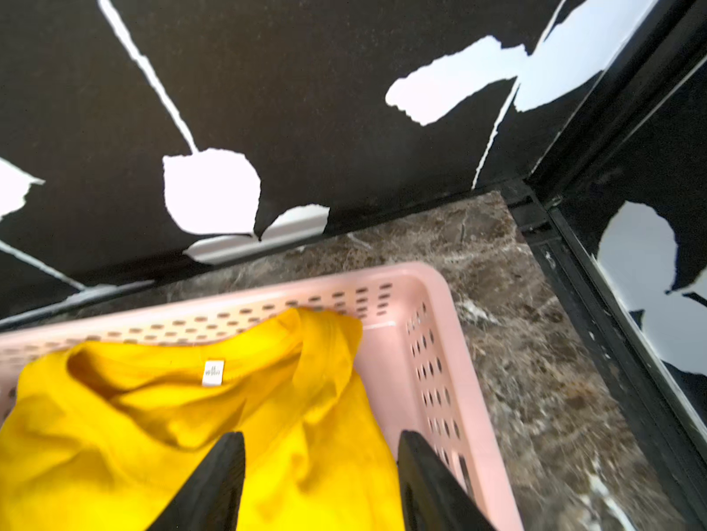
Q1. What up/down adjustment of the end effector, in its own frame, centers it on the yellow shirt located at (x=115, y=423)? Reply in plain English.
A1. Go 3.0 in down.

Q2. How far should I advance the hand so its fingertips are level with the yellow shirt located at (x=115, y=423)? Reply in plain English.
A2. It's 2.6 in.

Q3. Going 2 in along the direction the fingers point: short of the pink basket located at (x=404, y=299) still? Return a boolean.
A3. true

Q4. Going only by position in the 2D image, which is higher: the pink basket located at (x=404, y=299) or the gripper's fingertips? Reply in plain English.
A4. In the 2D image, the pink basket located at (x=404, y=299) appears higher than the gripper's fingertips.

